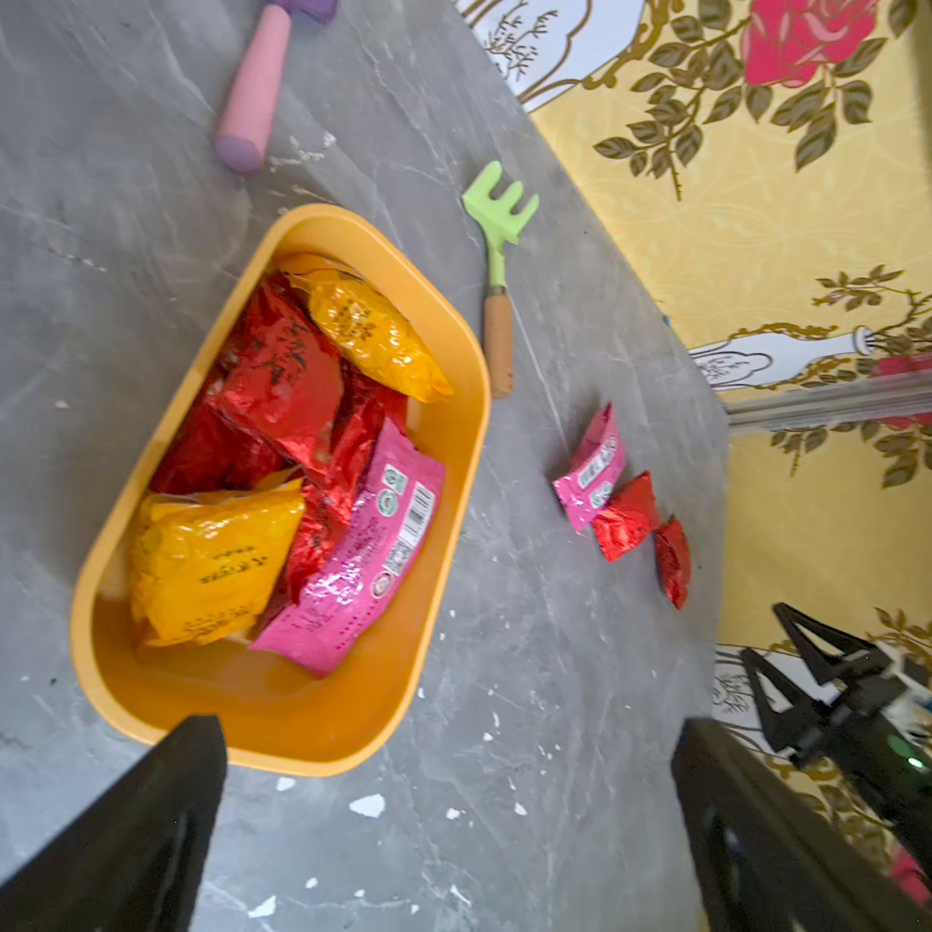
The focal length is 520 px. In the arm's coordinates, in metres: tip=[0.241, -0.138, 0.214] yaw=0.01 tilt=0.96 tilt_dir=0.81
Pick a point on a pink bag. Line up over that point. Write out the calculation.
Pink bag: pixel (315, 629)
Spot straight below the gripper: (153, 635)
Error right in the image ≈ 0.083 m
Error up in the image ≈ -0.008 m
Image right, in the arm's axes = (cos(yaw), sin(yaw)) = (cos(0.01), sin(0.01)) = (1.000, 0.010)
Image up, in the arm's axes = (-sin(yaw), cos(yaw)) = (-0.010, 1.000)
Move = error right · image right + error up · image up = 0.083 · (1.000, 0.010) + (-0.008) · (-0.010, 1.000) = (0.083, -0.007) m
New position = tip + move = (0.241, -0.138) + (0.083, -0.007) = (0.324, -0.145) m
Length of the move = √(0.083² + (-0.007)²) = 0.083 m
Lined up before the move (within 0.02 m)? 0.083 ≥ 0.02, so no
